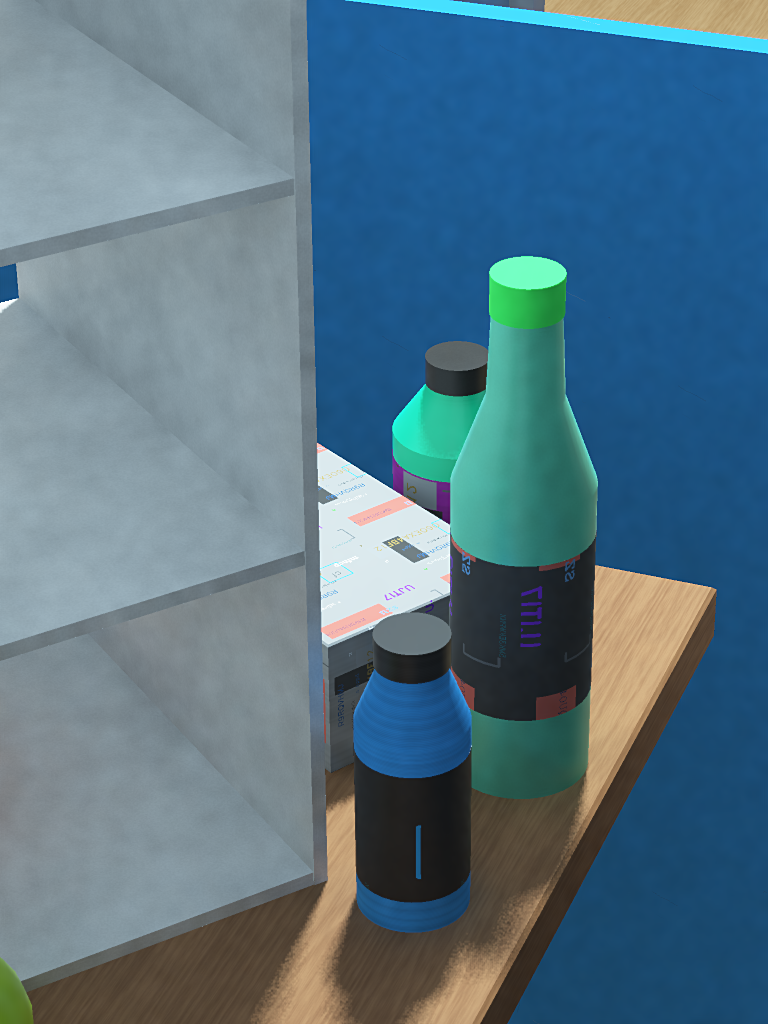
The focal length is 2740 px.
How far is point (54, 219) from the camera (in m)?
0.926
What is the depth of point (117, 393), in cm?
114.2
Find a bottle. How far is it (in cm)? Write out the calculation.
Location: (412, 780)
Edges: (412, 612), (412, 932)
Size in the image = 932 - 612 = 320 px
True size: about 13.2 cm
Depth = focal length * true size / size in the image = 2740 * 13.2 / 320 = 113.0 cm
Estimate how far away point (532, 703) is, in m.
1.135
